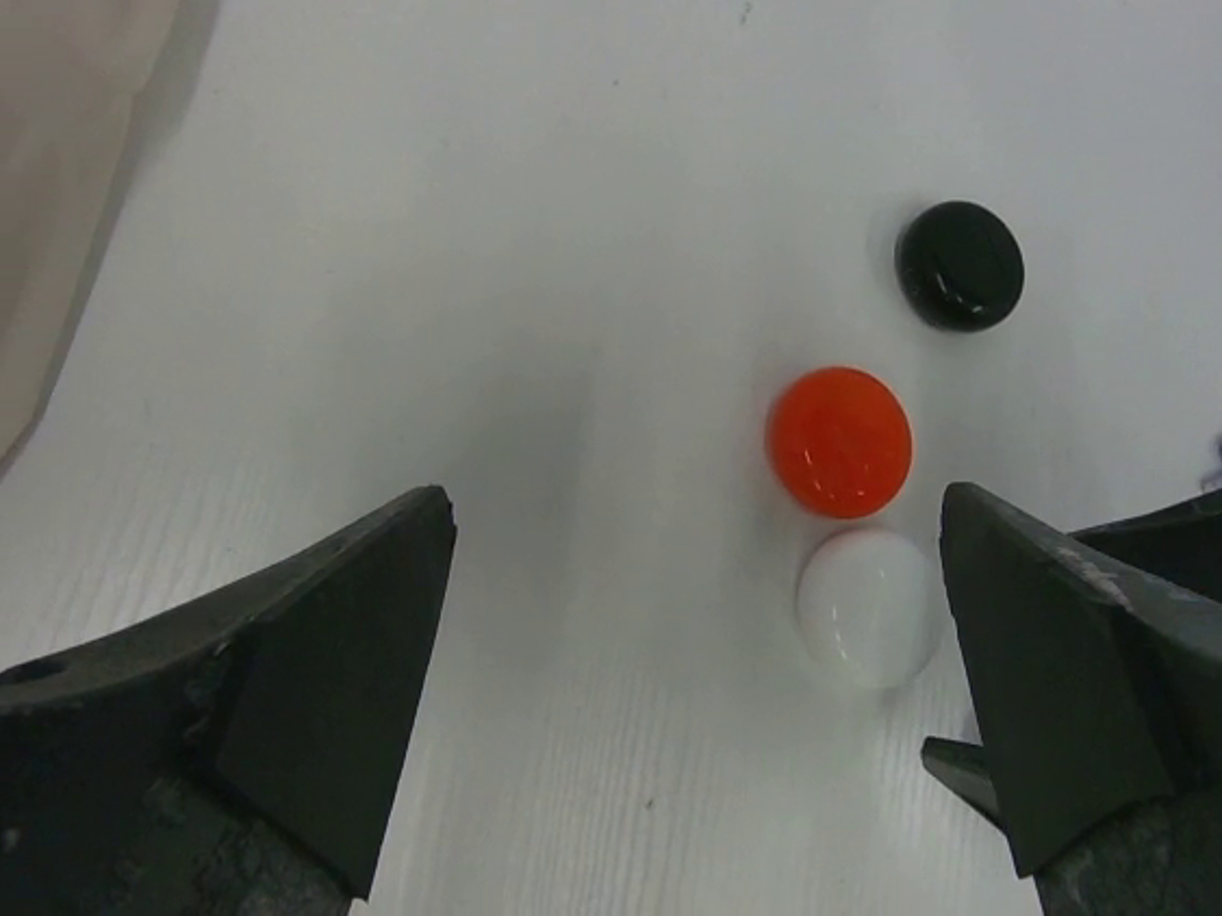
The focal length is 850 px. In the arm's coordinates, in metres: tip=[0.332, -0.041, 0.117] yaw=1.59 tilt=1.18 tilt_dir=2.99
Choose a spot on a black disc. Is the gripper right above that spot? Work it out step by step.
Black disc: at (960, 265)
Going straight down, the gripper lands at: (556, 551)
Error right in the picture ≈ 0.136 m
Error up in the picture ≈ 0.102 m
Picture right, in the arm's axes = (cos(yaw), sin(yaw)) = (cos(1.59), sin(1.59)) = (-0.019, 1.000)
Picture up, in the arm's axes = (-sin(yaw), cos(yaw)) = (-1.000, -0.019)
Move = error right × picture right + error up × picture up = 0.136 × (-0.019, 1.000) + 0.102 × (-1.000, -0.019) = (-0.105, 0.134) m
Target = tip + move = (0.332, -0.041) + (-0.105, 0.134) = (0.227, 0.093) m
Distance to move = √((-0.105)² + 0.134²) = 0.170 m
Lined up (within 0.02 m)? 0.170 ≥ 0.02, so no
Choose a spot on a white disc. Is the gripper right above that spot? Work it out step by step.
White disc: at (869, 584)
Going straight down, the gripper lands at: (556, 551)
Error right in the picture ≈ 0.102 m
Error up in the picture ≈ -0.009 m
Picture right, in the arm's axes = (cos(yaw), sin(yaw)) = (cos(1.59), sin(1.59)) = (-0.019, 1.000)
Picture up, in the arm's axes = (-sin(yaw), cos(yaw)) = (-1.000, -0.019)
Move = error right × picture right + error up × picture up = 0.102 × (-0.019, 1.000) + (-0.009) × (-1.000, -0.019) = (0.007, 0.102) m
Target = tip + move = (0.332, -0.041) + (0.007, 0.102) = (0.339, 0.061) m
Distance to move = √(0.007² + 0.102²) = 0.102 m
Lined up (within 0.02 m)? 0.102 ≥ 0.02, so no
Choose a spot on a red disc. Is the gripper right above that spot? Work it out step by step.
Red disc: at (838, 439)
Going straight down, the gripper lands at: (556, 551)
Error right in the picture ≈ 0.083 m
Error up in the picture ≈ 0.034 m
Picture right, in the arm's axes = (cos(yaw), sin(yaw)) = (cos(1.59), sin(1.59)) = (-0.019, 1.000)
Picture up, in the arm's axes = (-sin(yaw), cos(yaw)) = (-1.000, -0.019)
Move = error right × picture right + error up × picture up = 0.083 × (-0.019, 1.000) + 0.034 × (-1.000, -0.019) = (-0.036, 0.082) m
Target = tip + move = (0.332, -0.041) + (-0.036, 0.082) = (0.296, 0.041) m
Distance to move = √((-0.036)² + 0.082²) = 0.090 m
Lined up (within 0.02 m)? 0.090 ≥ 0.02, so no
